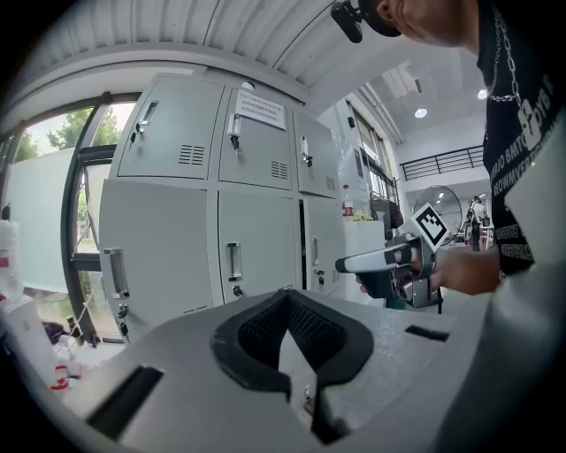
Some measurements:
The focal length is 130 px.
Q1. Tell me whether the spot at pixel (177, 228) is closer to the camera than the spot at pixel (239, 208). Write 1 for yes and 0 for no.
A1. 1

Q2. Tell me the distance between the camera and the spot at pixel (291, 190). Report lengths in cm.
A2. 49.5 centimeters

Q3. In three-dimensional space, how far apart are the spot at pixel (239, 208) and the spot at pixel (302, 198)? Report lengths in cm.
A3. 25.3 centimeters

Q4. Compare the depth of the spot at pixel (175, 229) and the spot at pixel (309, 186). Which is farther?
A4. the spot at pixel (309, 186)

Q5. From where the camera stands, is the spot at pixel (337, 207) or the spot at pixel (302, 198) closer?
A5. the spot at pixel (302, 198)

